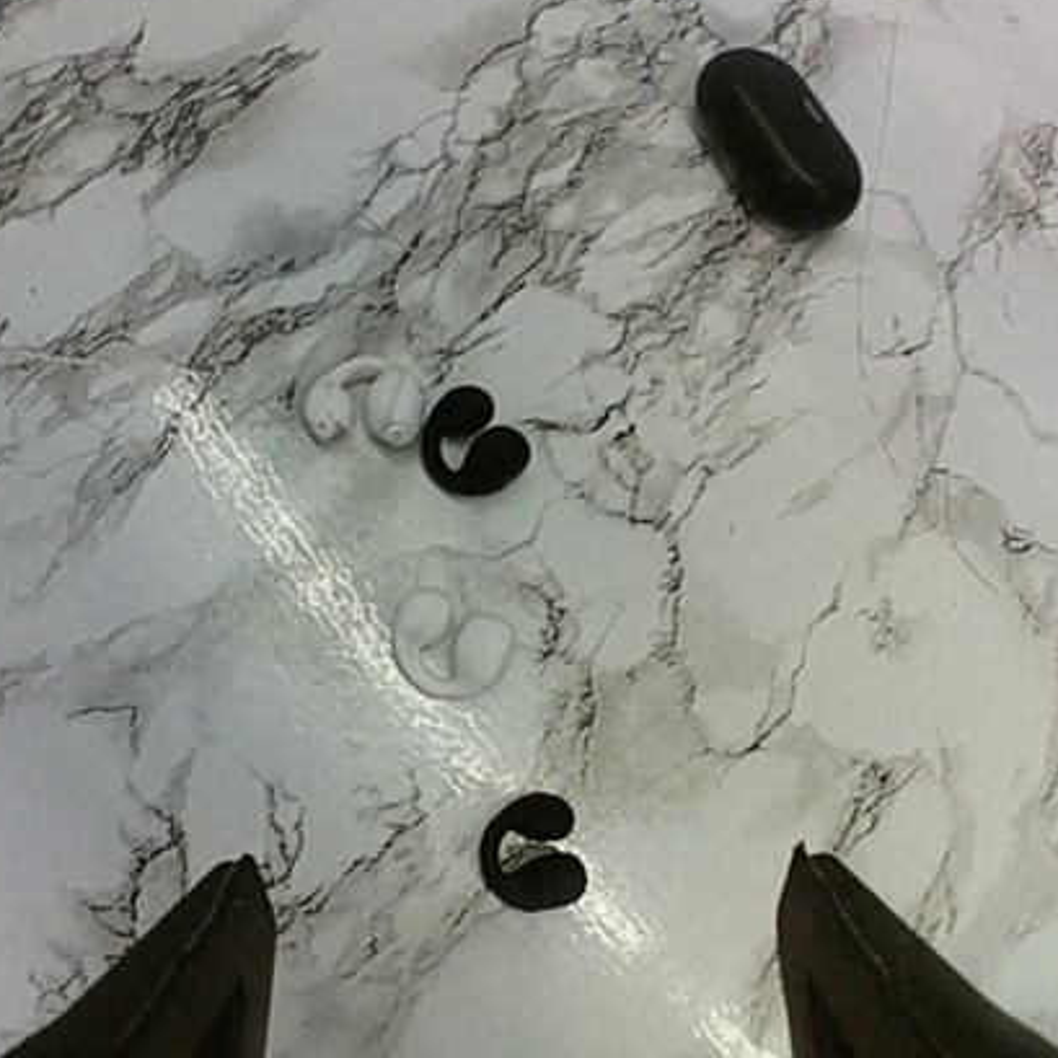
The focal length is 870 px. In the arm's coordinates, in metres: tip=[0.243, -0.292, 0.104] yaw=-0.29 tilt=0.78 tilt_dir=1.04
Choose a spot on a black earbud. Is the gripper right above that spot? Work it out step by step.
Black earbud: at (549, 878)
Spot straight below the gripper: (430, 830)
Offset right in the image: about 0.025 m
Offset up in the image: about -0.010 m
Image right, in the arm's axes = (cos(yaw), sin(yaw)) = (cos(-0.29), sin(-0.29)) = (0.958, -0.286)
Image up, in the arm's axes = (-sin(yaw), cos(yaw)) = (0.286, 0.958)
Move = offset right * image right + offset up * image up = 0.025 * (0.958, -0.286) + (-0.010) * (0.286, 0.958) = (0.021, -0.017) m
Goal = tip + move = (0.243, -0.292) + (0.021, -0.017) = (0.264, -0.309) m
Length of the move = sqrt(0.021^2 + (-0.017)^2) = 0.027 m
Lined up (within 0.02 m)? 0.027 >= 0.02, so no
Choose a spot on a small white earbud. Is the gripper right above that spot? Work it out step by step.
Small white earbud: at (394, 399)
Spot straight below the gripper: (430, 830)
Offset right in the image: about -0.011 m
Offset up in the image: about 0.100 m
Image right, in the arm's axes = (cos(yaw), sin(yaw)) = (cos(-0.29), sin(-0.29)) = (0.958, -0.286)
Image up, in the arm's axes = (-sin(yaw), cos(yaw)) = (0.286, 0.958)
Move = offset right * image right + offset up * image up = -0.011 * (0.958, -0.286) + 0.100 * (0.286, 0.958) = (0.018, 0.099) m
Goal = tip + move = (0.243, -0.292) + (0.018, 0.099) = (0.261, -0.193) m
Length of the move = sqrt(0.018^2 + 0.099^2) = 0.101 m
Lined up (within 0.02 m)? 0.101 >= 0.02, so no
